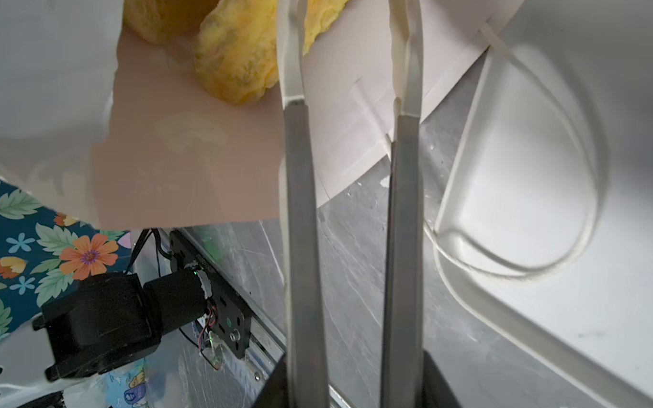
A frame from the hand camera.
Between the point at (247, 339) and the point at (9, 7), the lens is nearest to the point at (9, 7).
For the point at (568, 324) versus the point at (603, 208), the deeper object is the point at (568, 324).
In camera coordinates, the point at (546, 195) has a depth of 5.6 inches.
